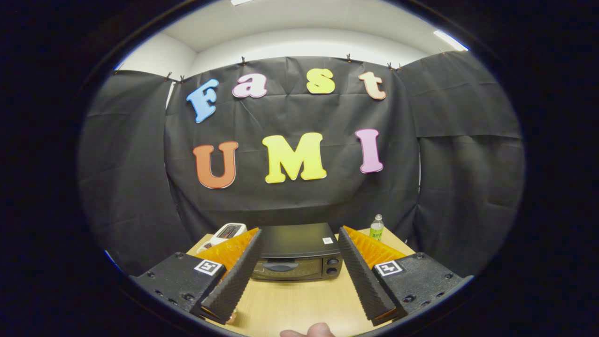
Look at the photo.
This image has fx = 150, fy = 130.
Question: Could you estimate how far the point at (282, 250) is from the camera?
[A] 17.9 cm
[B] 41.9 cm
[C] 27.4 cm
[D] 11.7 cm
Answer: [B]

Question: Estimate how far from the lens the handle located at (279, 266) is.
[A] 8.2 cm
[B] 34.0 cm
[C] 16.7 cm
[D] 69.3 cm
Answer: [B]

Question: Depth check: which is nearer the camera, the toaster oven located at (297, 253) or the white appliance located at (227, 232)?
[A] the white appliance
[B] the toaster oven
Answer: [B]

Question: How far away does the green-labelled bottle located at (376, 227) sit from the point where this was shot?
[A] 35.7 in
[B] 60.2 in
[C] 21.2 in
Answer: [C]

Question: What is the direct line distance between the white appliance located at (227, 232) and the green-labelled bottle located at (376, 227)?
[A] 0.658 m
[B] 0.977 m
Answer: [A]

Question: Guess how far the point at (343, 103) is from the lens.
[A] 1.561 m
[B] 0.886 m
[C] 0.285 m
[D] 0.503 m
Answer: [B]

